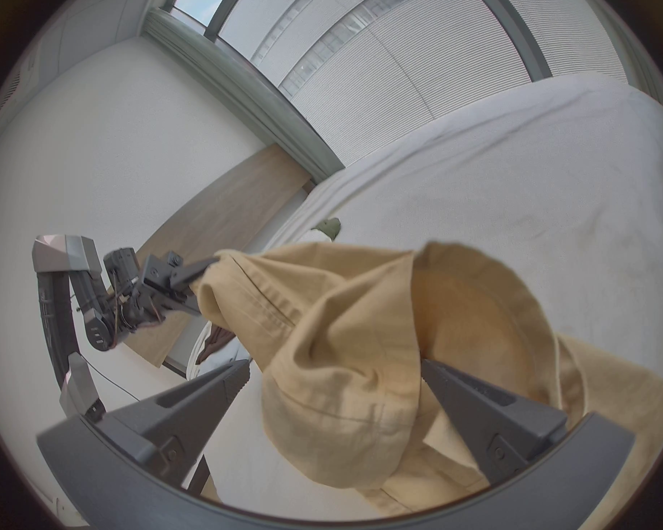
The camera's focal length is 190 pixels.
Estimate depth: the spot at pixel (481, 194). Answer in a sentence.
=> Relative to the camera, the spot at pixel (481, 194) sits at a depth of 214 millimeters.
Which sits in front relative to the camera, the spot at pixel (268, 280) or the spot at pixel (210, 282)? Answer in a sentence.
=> Measured from the camera, the closer of the spot at pixel (268, 280) and the spot at pixel (210, 282) is the spot at pixel (210, 282).
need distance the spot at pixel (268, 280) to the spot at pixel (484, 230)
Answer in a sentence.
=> The vector from the spot at pixel (268, 280) to the spot at pixel (484, 230) has a length of 255 millimeters.
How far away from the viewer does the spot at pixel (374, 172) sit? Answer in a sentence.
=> The camera is separated from the spot at pixel (374, 172) by 627 millimeters.
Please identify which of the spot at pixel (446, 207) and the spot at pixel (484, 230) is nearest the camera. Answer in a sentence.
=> Weighing the spot at pixel (446, 207) against the spot at pixel (484, 230) for camera distance, the nearer is the spot at pixel (484, 230).
